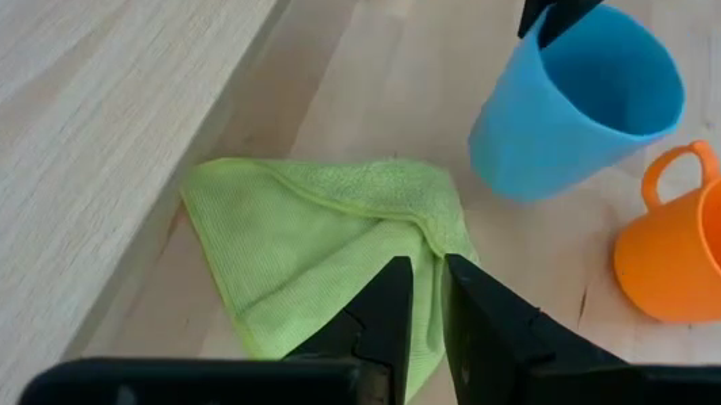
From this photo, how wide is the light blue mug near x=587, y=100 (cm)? 7.9 centimeters
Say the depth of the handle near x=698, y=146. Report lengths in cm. 29.1 centimeters
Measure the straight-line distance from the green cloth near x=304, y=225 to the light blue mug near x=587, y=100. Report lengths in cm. 19.5 centimeters
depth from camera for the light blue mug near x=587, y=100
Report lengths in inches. 10.6 inches
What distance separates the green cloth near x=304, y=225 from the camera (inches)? 11.3 inches
